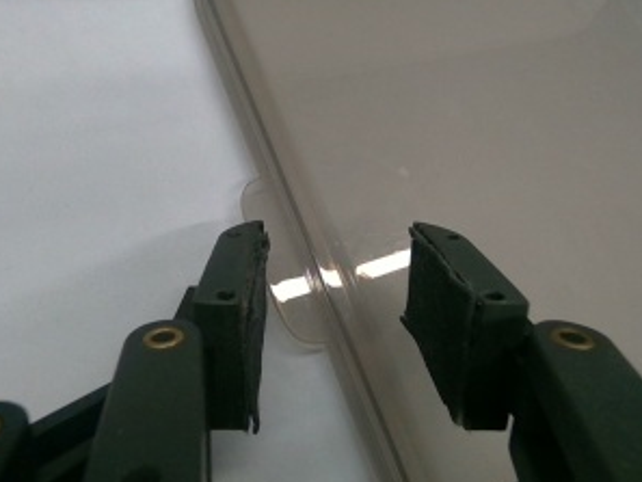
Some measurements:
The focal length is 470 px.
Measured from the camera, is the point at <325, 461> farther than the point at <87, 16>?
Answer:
No
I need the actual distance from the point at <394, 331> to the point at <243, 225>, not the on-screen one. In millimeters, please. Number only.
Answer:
40
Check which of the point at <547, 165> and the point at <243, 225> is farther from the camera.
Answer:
point at <547, 165>
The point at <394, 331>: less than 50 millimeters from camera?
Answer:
No
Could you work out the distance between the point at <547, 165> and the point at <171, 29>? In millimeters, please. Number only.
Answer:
124
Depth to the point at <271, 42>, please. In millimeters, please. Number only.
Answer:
142
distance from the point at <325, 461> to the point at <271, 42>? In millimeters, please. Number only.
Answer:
116
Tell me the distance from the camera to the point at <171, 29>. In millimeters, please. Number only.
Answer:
140
